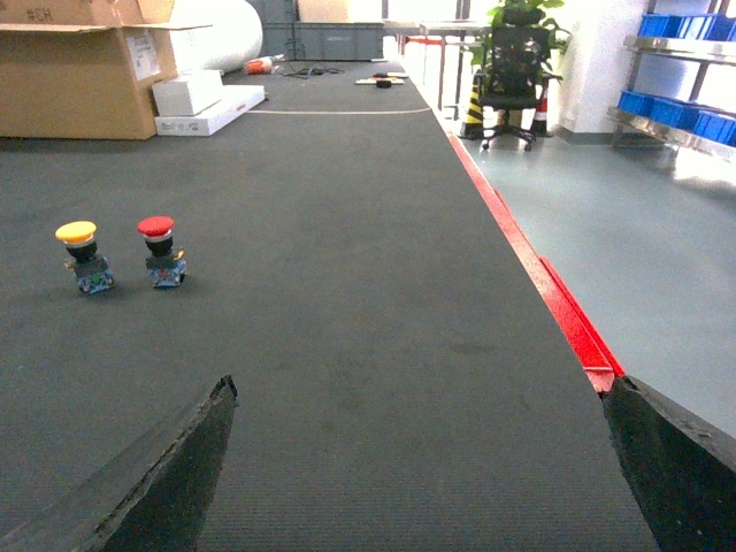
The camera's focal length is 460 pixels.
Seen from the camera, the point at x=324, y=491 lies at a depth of 0.323 m.
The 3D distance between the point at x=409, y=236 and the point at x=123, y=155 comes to 0.734 m.
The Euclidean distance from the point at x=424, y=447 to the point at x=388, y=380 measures 0.078 m.
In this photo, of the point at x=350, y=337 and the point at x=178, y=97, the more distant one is the point at x=178, y=97.
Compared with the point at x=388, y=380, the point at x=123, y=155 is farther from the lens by 0.613 m.
